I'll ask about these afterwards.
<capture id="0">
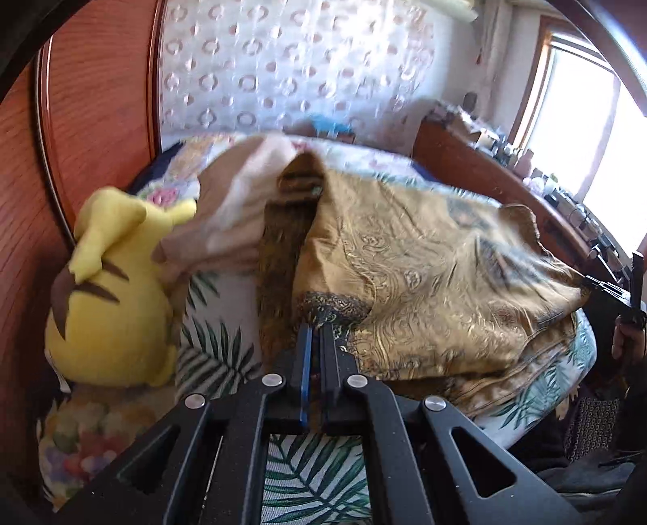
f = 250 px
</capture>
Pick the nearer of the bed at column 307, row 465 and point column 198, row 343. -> I'd say the bed at column 307, row 465.
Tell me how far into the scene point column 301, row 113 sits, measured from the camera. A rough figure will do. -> Roughly 68 in.
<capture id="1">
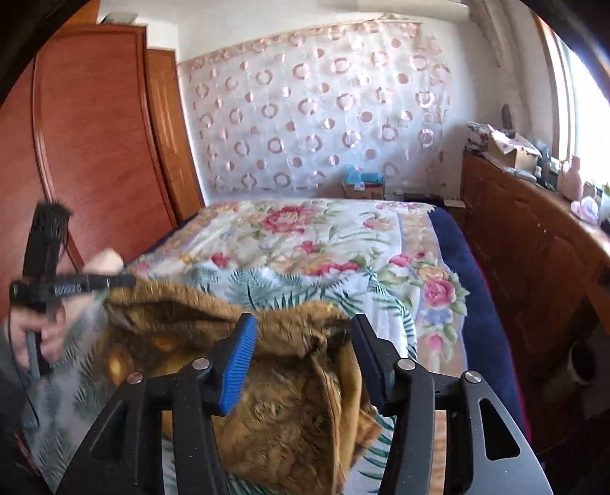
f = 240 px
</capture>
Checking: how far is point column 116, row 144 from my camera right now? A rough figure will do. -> I'd say 31 in.
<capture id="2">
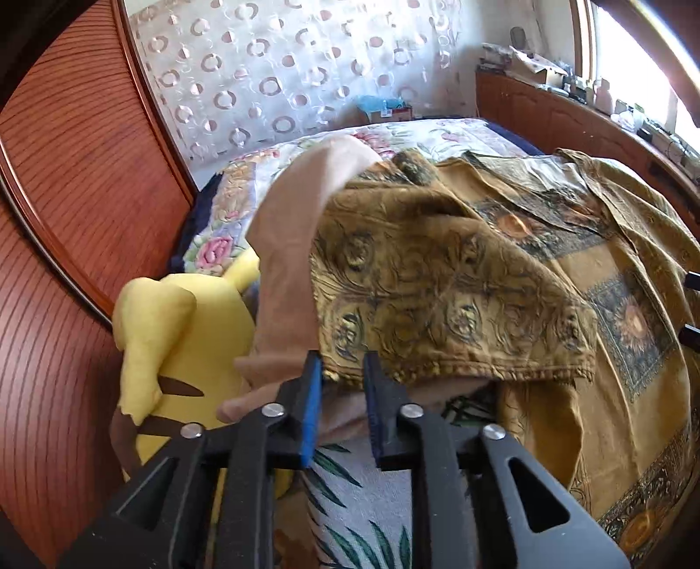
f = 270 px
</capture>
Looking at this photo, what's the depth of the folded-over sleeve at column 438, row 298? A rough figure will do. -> Looks like 5 in.
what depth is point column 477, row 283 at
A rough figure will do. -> Looks like 5 in.
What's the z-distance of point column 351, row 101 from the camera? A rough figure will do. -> Depth: 61 in.
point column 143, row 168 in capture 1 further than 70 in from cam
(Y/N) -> N
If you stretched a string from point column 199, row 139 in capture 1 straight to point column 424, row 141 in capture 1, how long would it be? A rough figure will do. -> That's roughly 79 in.
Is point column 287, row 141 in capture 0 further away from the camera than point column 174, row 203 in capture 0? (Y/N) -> N
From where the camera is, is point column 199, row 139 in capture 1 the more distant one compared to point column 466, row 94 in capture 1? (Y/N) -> Y
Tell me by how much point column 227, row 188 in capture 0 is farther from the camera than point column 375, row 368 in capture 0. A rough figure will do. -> About 4 in further away.
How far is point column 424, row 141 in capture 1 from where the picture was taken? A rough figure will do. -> About 59 in.
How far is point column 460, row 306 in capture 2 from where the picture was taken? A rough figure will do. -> Close to 5 in.
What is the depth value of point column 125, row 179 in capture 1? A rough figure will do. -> It's roughly 36 in from the lens.
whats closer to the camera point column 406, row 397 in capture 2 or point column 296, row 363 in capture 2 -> Point column 406, row 397 in capture 2, it seems.
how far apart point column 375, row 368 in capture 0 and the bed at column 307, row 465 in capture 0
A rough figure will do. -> approx 3 in
